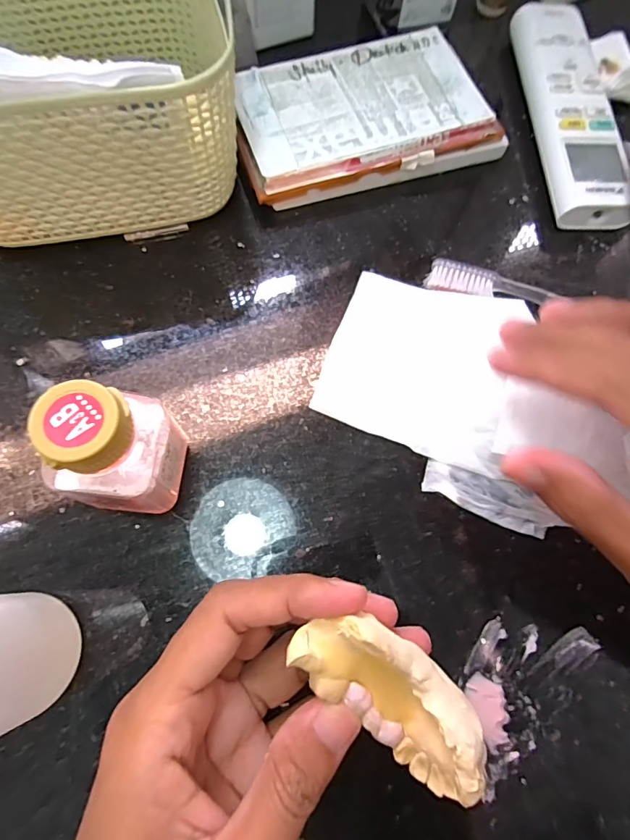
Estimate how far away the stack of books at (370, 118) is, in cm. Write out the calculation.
Edges: (238, 149), (481, 92)
Real span ≈ 15.5 cm
Apparent span = √((481 - 238)² + (149 - 92)²) = 250 px
Focal length ≈ 450 px
Depth = focal length × real span / apparent span = 450 × 15.5 / 250 = 27.9 cm
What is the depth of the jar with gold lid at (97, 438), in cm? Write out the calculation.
Edges: (31, 443), (188, 443)
Real span ≈ 6.3 cm
Apparent span = 188 - 31 = 157 px
Depth = focal length × real span / apparent span = 450 × 6.3 / 157 = 18.1 cm
